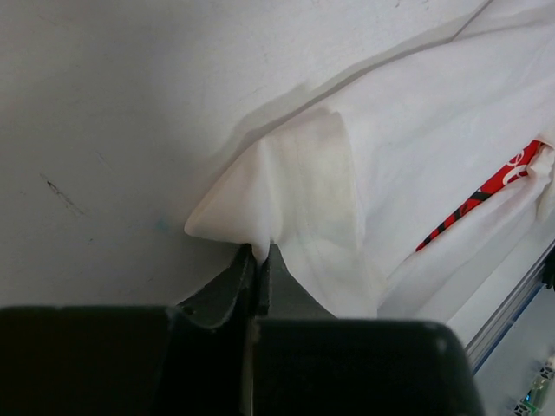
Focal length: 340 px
the depth at the surface at x=160, y=211? Answer: 12.4 cm
the depth at the surface at x=381, y=91? Answer: 15.5 cm
the depth at the surface at x=257, y=81? Answer: 12.8 cm
the depth at the surface at x=504, y=28? Answer: 19.9 cm
the depth at the surface at x=206, y=144? Answer: 12.5 cm
the depth at the surface at x=183, y=278? Answer: 13.9 cm
distance from camera to the surface at x=14, y=242? Answer: 10.0 cm
